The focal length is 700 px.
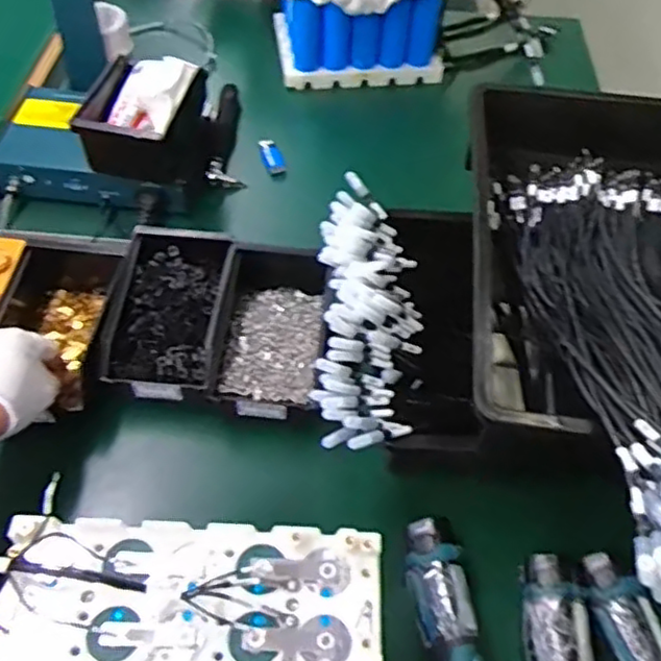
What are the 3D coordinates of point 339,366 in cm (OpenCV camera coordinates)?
(0.7, 3.0, 58.3)

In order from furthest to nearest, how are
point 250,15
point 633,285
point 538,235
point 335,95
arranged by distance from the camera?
point 250,15
point 335,95
point 538,235
point 633,285

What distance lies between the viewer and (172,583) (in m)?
0.439

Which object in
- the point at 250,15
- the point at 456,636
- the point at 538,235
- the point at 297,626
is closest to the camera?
the point at 297,626

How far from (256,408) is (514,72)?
2.467ft

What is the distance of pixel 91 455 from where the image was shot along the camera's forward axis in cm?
64.5

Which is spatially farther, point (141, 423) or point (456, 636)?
point (141, 423)

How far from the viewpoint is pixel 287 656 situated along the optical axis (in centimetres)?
41.5

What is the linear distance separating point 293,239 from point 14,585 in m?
0.555

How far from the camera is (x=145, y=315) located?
68.2 centimetres

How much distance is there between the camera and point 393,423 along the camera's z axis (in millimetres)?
586

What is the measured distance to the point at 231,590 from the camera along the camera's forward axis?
0.432m

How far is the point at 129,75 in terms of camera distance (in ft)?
2.687

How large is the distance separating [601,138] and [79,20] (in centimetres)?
68.4

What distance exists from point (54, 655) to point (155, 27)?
3.002 feet

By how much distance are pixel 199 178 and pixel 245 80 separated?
0.229 metres

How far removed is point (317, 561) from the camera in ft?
1.479

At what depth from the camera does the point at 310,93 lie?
3.332ft

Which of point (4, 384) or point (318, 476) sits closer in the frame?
point (4, 384)

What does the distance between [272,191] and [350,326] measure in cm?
36.1

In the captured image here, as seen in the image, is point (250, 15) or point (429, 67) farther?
point (250, 15)

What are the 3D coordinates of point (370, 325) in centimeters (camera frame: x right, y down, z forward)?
(3.4, -0.4, 59.1)

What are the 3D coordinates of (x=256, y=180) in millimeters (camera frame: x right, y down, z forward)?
(-94, -190, 887)
